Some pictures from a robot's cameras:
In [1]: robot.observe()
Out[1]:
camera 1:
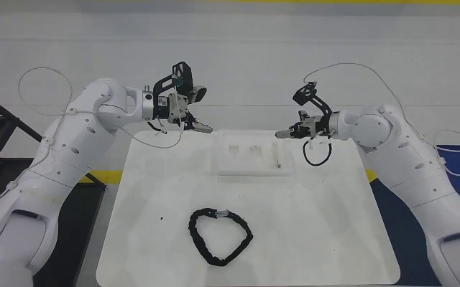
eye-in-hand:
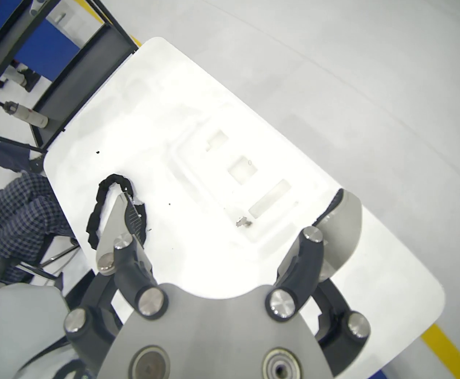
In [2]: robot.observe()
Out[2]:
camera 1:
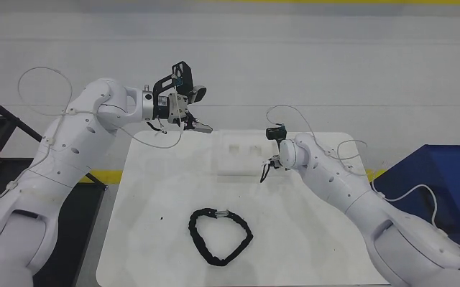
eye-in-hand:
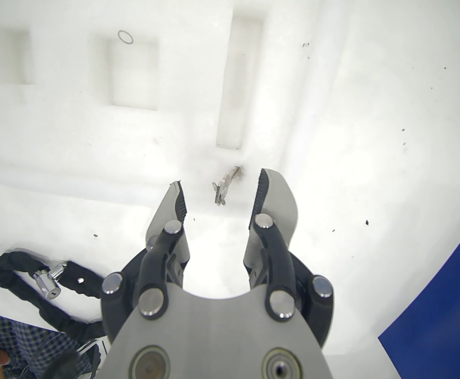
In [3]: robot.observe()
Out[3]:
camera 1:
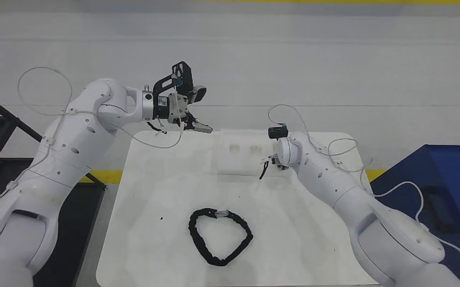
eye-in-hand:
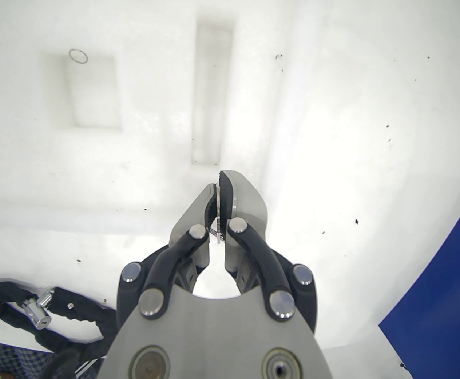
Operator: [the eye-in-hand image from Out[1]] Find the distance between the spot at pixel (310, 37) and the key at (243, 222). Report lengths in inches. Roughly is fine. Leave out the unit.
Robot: 53
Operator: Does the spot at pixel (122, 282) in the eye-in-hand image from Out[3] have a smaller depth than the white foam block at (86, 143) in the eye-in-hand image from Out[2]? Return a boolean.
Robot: true
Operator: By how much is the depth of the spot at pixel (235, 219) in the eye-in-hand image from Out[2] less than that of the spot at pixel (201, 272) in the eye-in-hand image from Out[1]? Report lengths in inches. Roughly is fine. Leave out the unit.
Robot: 7
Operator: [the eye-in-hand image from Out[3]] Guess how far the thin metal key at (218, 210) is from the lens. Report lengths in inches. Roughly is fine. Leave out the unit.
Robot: 5
